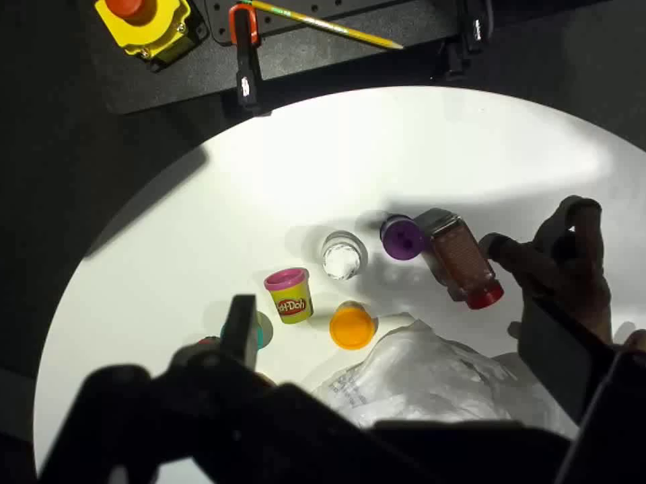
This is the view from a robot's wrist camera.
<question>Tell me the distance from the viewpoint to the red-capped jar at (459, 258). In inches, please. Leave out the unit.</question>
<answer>21.8</answer>
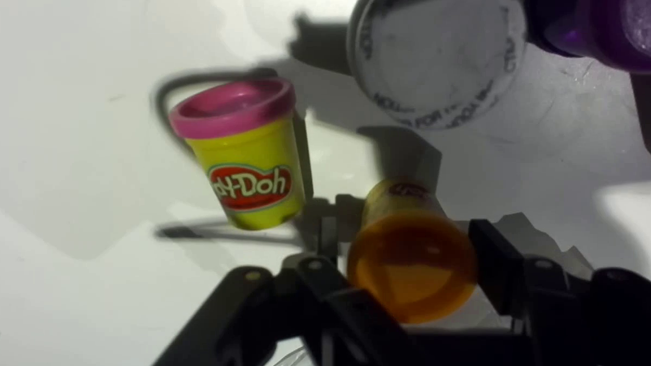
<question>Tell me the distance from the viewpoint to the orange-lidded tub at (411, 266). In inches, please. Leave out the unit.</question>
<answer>6.0</answer>
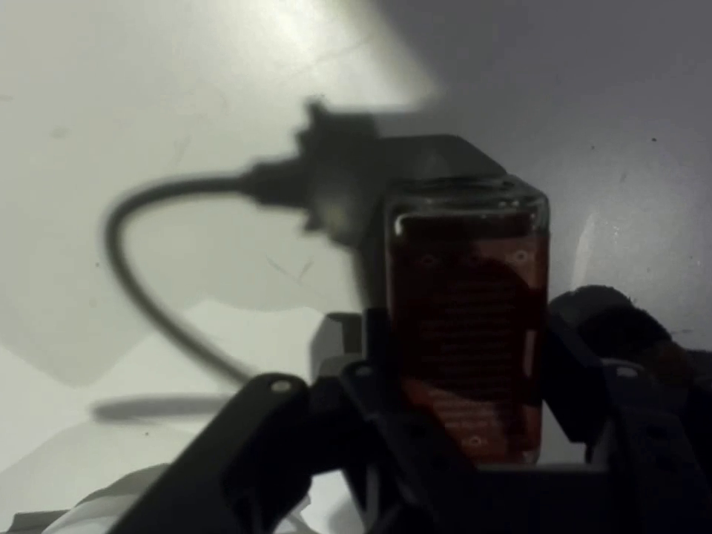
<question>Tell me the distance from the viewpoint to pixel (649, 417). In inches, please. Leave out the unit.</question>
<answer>3.9</answer>
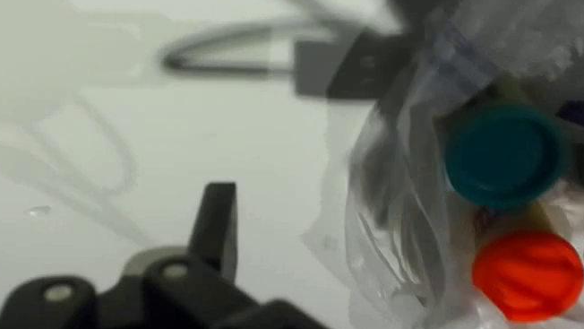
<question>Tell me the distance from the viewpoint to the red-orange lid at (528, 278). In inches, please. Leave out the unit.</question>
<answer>12.4</answer>
